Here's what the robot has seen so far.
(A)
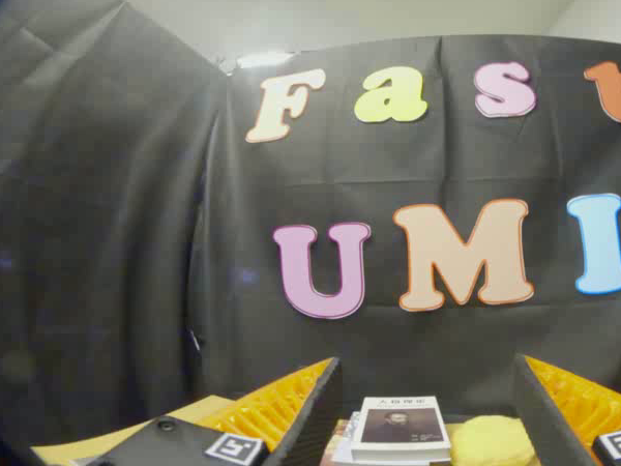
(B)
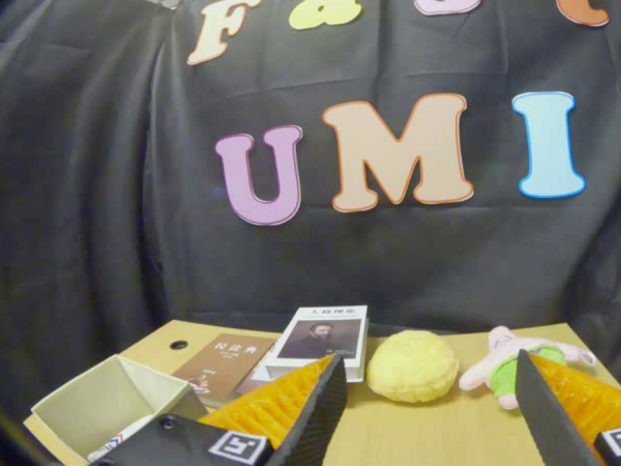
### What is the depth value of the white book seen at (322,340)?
0.631 metres.

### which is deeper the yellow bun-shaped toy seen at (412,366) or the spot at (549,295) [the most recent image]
The spot at (549,295).

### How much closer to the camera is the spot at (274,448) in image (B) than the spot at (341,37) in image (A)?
2.806 metres.

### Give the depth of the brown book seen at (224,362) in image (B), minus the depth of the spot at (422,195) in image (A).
-0.234 metres.

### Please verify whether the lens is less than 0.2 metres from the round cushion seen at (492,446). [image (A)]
No.

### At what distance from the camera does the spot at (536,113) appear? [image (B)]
0.673 metres.

